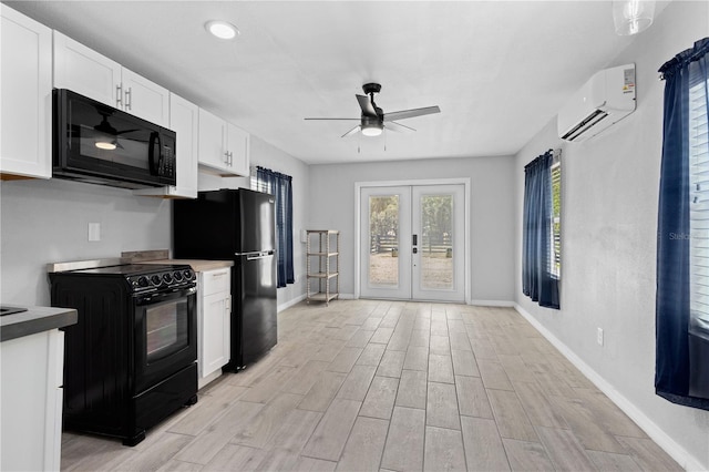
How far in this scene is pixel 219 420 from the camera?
243cm

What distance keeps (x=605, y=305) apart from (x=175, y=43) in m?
3.73

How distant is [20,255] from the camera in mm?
2191

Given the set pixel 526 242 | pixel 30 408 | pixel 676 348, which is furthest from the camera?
pixel 526 242

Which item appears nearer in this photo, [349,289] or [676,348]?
[676,348]

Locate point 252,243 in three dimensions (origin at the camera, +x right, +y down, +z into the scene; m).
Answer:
(-0.96, 0.07, 3.41)

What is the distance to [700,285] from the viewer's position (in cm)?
184

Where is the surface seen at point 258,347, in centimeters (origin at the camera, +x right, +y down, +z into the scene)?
(-92, 107, 349)

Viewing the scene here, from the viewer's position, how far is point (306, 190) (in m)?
6.79

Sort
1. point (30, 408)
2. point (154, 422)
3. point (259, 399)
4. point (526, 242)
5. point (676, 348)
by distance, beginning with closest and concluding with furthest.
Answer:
point (30, 408), point (676, 348), point (154, 422), point (259, 399), point (526, 242)

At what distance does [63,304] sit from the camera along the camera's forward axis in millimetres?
2295

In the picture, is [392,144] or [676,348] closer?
[676,348]

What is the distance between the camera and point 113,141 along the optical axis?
232 cm

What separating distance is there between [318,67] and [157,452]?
2.80 meters

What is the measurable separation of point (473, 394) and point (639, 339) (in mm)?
1174

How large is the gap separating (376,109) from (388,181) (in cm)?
344

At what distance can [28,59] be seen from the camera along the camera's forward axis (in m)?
1.90

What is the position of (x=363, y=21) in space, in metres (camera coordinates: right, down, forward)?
(0.06, -1.31, 2.23)

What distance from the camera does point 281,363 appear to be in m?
3.45

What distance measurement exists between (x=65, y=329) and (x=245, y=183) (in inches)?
110

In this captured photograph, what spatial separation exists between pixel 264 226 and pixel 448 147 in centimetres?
324

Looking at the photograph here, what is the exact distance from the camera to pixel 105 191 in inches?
109

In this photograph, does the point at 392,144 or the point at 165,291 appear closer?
the point at 165,291
